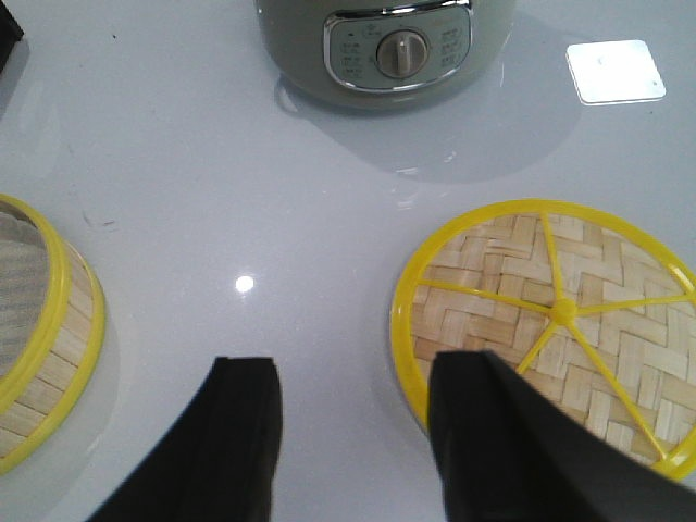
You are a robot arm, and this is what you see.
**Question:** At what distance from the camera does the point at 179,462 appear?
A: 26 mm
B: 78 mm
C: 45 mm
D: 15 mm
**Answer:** B

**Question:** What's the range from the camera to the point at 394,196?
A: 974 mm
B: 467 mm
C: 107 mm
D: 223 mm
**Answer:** B

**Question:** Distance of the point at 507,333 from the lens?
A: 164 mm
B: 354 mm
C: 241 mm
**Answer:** B

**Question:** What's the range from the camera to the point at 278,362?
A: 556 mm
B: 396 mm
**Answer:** B

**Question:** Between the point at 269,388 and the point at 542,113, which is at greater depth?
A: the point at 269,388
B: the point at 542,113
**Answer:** B

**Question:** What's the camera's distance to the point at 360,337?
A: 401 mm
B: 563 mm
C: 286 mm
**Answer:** A

